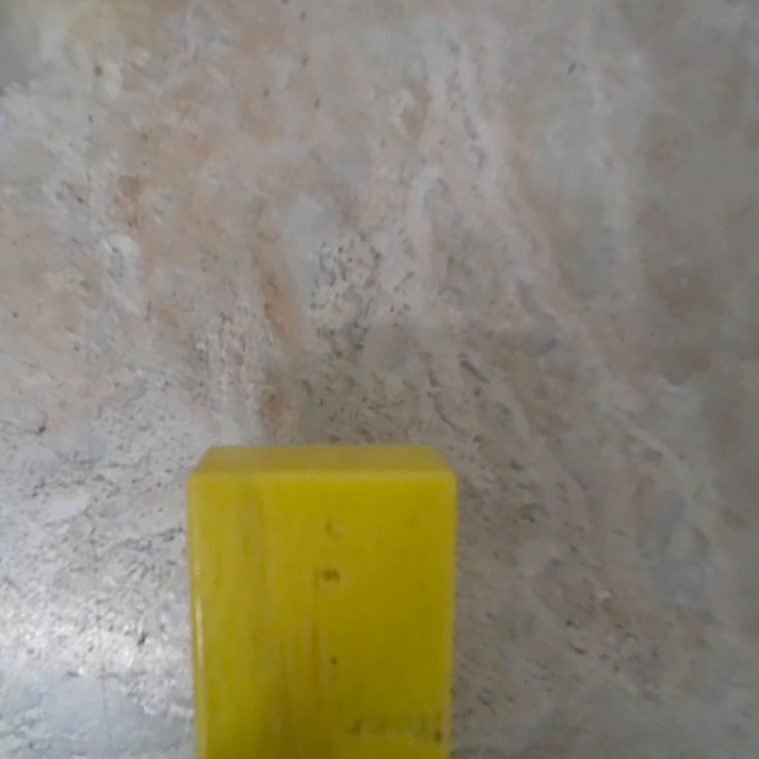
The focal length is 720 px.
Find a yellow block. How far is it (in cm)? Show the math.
Location: (322, 531)
Opposite edges: (196, 727), (447, 727)
Size in the image = 447 - 196 = 251 px
Physical size ≈ 2.8 cm
Depth = focal length × physical size / size in the image = 720 × 2.8 / 251 = 8.0 cm
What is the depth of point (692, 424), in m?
0.099
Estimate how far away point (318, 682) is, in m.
0.078
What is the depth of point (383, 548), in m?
0.076
